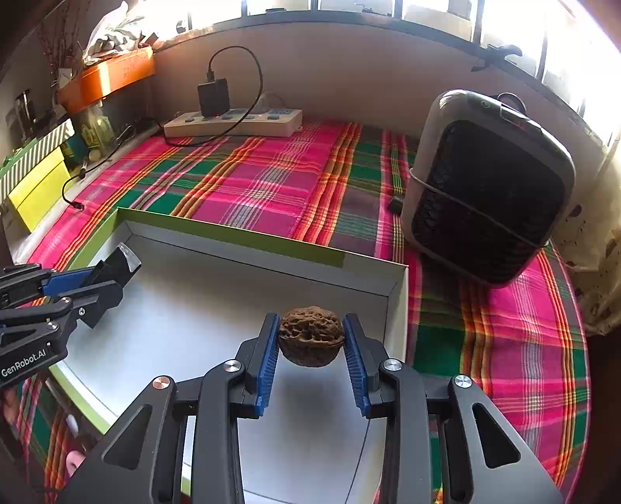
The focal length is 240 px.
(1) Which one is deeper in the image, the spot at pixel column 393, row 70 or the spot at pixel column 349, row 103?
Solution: spot at pixel column 349, row 103
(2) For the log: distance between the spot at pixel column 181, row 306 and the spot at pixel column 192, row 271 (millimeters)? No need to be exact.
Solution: 30
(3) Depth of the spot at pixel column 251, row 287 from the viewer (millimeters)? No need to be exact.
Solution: 157
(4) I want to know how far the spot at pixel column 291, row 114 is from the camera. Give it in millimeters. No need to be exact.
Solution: 321
